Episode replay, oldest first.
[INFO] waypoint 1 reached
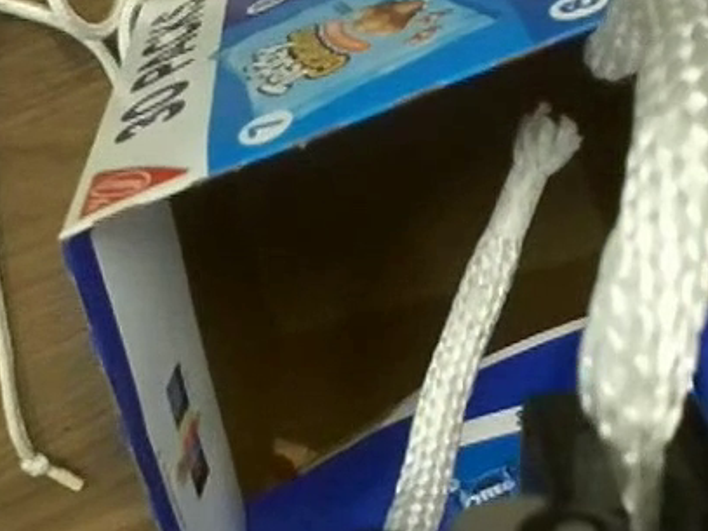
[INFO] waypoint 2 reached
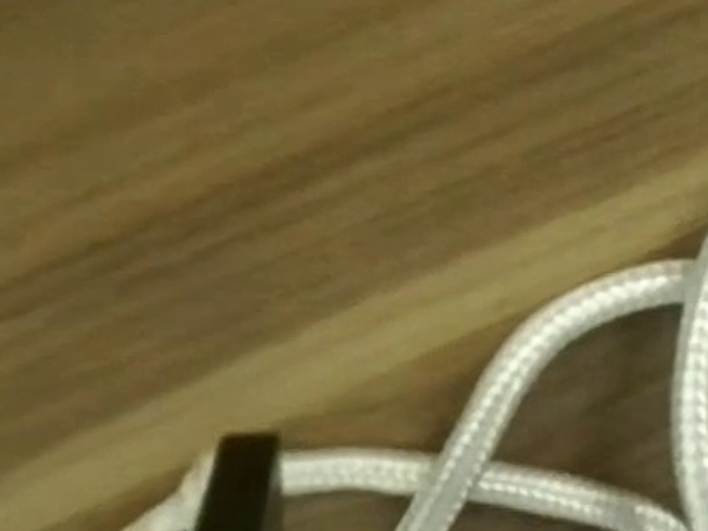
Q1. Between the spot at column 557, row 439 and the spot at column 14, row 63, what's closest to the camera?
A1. The spot at column 14, row 63.

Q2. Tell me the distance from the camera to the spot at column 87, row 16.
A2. 182 millimeters.

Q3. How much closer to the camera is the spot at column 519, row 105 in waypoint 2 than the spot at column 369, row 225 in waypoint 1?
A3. 376 millimeters.

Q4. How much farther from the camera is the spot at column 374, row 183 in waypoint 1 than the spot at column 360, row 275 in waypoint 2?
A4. 361 millimeters.

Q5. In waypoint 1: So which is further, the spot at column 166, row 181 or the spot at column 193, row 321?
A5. The spot at column 193, row 321.

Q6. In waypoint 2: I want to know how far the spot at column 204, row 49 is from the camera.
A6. 185 millimeters.

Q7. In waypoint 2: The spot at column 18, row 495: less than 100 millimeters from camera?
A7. No.

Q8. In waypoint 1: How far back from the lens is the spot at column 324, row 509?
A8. 425 millimeters.

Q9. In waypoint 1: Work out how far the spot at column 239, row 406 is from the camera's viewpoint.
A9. 448 millimeters.

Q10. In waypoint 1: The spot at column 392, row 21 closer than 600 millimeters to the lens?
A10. Yes.

